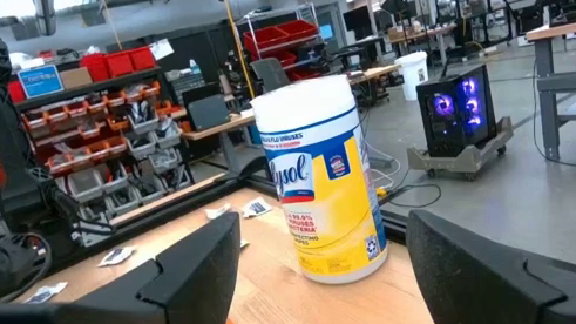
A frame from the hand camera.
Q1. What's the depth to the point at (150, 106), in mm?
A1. about 2434 mm

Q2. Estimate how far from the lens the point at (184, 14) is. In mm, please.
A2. about 4947 mm

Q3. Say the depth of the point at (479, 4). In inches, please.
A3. about 185.0 in

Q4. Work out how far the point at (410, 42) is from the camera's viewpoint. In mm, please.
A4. about 4732 mm

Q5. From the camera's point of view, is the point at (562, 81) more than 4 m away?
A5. no

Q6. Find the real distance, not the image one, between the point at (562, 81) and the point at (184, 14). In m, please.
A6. about 4.387 m

